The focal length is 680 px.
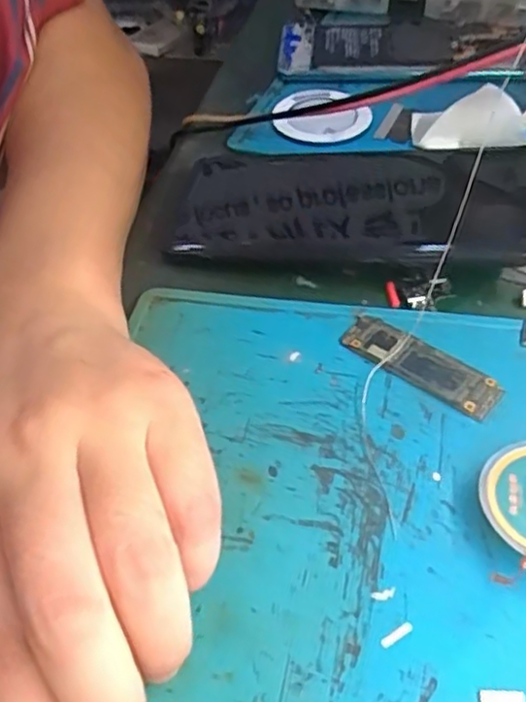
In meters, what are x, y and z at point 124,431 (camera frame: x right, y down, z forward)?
(-0.037, 0.022, 0.182)

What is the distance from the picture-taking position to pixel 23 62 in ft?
1.044

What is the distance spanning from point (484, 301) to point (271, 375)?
102mm

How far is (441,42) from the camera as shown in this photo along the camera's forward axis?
44.5 centimetres

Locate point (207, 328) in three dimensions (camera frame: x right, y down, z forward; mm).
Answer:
(-23, -9, 285)

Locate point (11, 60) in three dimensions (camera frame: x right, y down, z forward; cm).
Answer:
(-11.5, -13.2, 31.3)

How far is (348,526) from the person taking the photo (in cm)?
21.9

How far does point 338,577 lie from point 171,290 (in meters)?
0.150

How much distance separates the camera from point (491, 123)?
34.8cm

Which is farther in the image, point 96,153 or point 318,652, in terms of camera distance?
point 96,153

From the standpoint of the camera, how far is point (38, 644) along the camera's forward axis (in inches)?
5.90

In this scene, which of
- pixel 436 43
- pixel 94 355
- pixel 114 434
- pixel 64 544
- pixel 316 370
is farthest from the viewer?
pixel 436 43

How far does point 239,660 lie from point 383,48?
38.4 centimetres

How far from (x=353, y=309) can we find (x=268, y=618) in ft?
0.446

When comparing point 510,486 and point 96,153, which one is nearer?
point 510,486

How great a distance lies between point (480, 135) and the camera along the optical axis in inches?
13.82

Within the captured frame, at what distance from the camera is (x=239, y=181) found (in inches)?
13.96

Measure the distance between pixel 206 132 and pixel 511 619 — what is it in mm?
298

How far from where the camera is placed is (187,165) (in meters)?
0.365

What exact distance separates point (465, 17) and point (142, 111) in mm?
251

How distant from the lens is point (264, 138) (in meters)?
0.392

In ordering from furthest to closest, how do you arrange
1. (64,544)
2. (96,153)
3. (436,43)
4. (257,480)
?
(436,43) → (96,153) → (257,480) → (64,544)
